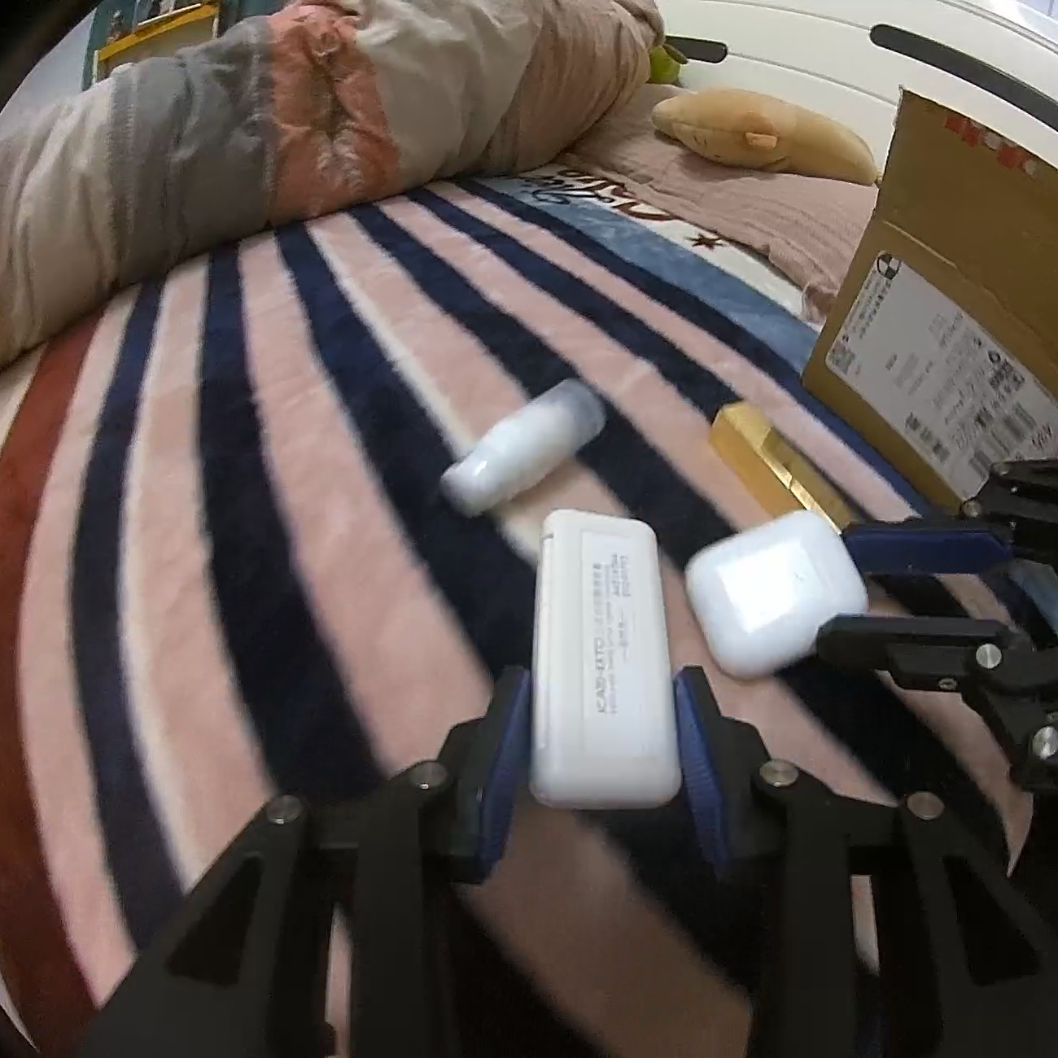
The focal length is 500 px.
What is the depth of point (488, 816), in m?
0.070
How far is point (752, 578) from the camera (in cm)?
14.2
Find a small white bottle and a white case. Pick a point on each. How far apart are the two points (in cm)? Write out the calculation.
Small white bottle: pixel (524, 446), depth ≈ 15.7 cm
White case: pixel (772, 595), depth ≈ 13.8 cm
Gap in the image plane ≈ 8.7 cm
Depth gap = 15.7 - 13.8 = 1.9 cm
Total distance = √(gap in the image plane² + depth gap²) = √(8.7² + 1.9²) = 8.9 cm
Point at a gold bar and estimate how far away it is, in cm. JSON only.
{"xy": [776, 469], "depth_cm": 18.0}
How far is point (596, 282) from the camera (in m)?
0.283
